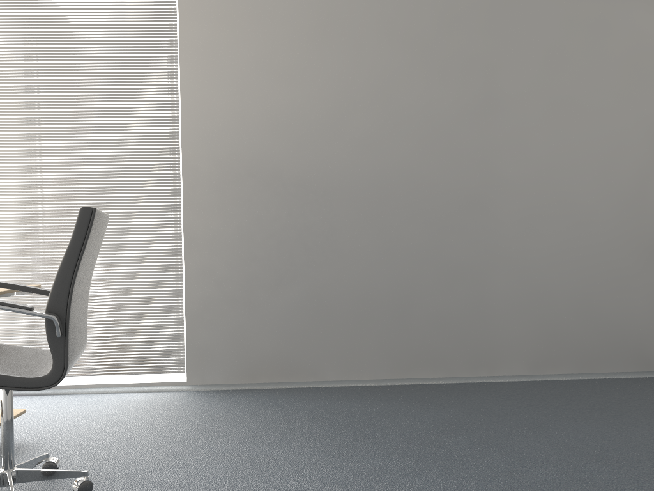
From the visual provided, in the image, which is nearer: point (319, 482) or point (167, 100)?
point (319, 482)

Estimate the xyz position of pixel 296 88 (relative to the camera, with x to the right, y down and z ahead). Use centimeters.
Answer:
(-19, -98, 354)

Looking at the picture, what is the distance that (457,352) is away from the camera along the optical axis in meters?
3.60

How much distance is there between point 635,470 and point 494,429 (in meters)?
0.63

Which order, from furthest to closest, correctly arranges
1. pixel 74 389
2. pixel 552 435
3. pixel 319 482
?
pixel 74 389 > pixel 552 435 > pixel 319 482

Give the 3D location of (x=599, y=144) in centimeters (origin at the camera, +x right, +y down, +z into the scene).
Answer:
(174, -65, 362)

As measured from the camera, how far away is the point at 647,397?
316 centimetres

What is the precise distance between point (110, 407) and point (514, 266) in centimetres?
257

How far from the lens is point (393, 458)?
2366mm

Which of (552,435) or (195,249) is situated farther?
(195,249)

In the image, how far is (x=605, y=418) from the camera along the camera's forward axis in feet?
9.28

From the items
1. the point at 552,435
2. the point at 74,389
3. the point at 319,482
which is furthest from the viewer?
the point at 74,389

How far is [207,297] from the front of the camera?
11.6 feet

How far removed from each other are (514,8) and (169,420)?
320 cm

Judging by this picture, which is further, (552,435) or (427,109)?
(427,109)

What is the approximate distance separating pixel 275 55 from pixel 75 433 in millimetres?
2413

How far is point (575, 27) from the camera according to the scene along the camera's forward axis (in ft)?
11.8

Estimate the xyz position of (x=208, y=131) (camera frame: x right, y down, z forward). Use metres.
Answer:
(-0.74, -0.71, 3.52)

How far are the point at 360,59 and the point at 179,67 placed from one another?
1168 millimetres

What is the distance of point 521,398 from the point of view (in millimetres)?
3202

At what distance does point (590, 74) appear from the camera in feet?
11.9

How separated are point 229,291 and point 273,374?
23.3 inches

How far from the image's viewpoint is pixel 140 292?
3592 mm
